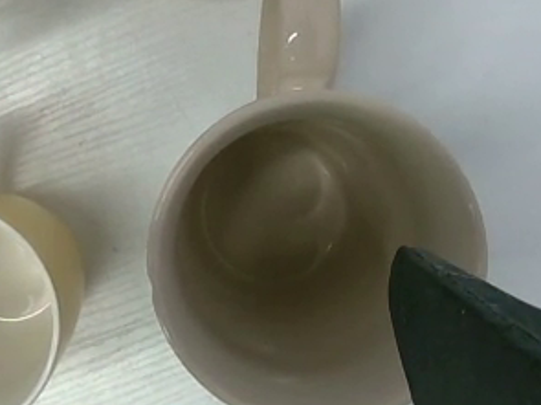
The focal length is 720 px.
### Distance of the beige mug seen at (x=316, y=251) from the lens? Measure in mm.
332 millimetres

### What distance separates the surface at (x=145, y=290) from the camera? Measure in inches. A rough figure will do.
13 inches

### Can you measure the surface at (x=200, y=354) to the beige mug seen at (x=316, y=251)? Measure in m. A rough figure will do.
0.14 metres

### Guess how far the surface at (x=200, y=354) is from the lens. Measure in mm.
199 millimetres

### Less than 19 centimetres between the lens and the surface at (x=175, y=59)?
no

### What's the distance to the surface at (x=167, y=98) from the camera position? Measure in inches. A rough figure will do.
13 inches

